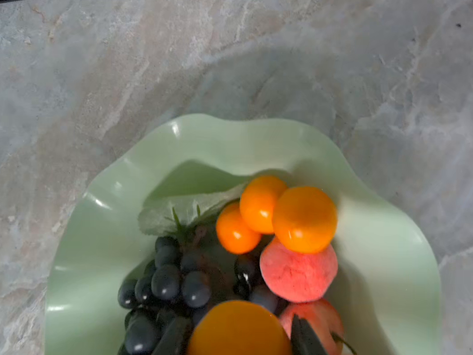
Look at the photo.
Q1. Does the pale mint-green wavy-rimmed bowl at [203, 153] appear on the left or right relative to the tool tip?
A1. Left

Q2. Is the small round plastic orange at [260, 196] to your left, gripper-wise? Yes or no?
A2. No

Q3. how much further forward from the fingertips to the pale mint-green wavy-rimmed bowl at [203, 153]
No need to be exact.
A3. 11 cm

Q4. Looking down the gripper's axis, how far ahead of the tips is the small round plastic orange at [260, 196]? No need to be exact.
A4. 9 cm

